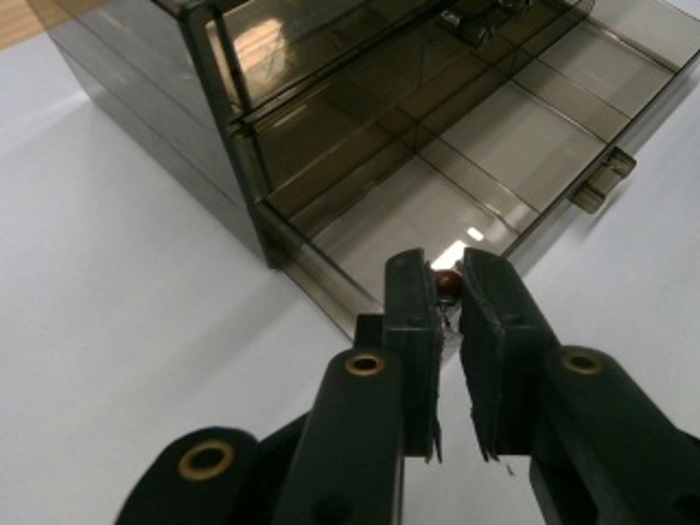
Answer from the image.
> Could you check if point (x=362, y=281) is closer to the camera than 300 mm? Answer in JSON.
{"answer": true}
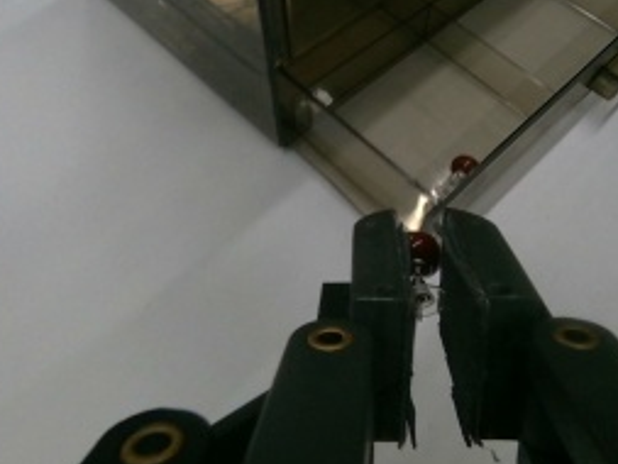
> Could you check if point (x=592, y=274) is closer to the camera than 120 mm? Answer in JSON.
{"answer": false}
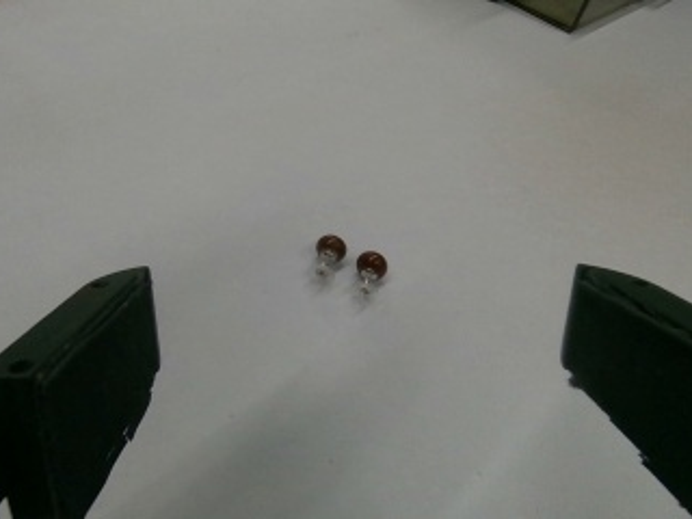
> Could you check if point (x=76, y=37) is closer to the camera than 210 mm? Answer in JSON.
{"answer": false}
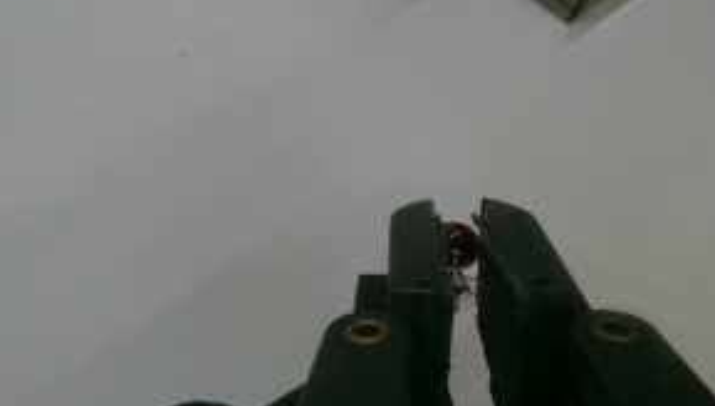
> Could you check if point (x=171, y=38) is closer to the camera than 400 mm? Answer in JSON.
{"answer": true}
